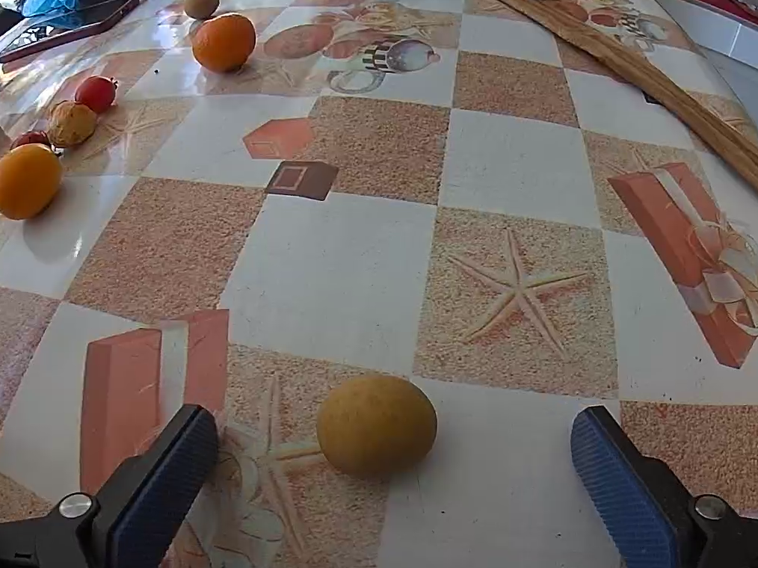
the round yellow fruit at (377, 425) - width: 3 cm
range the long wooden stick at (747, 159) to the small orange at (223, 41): 27 cm
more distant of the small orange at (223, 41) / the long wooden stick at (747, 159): the small orange
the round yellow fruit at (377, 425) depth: 10 cm
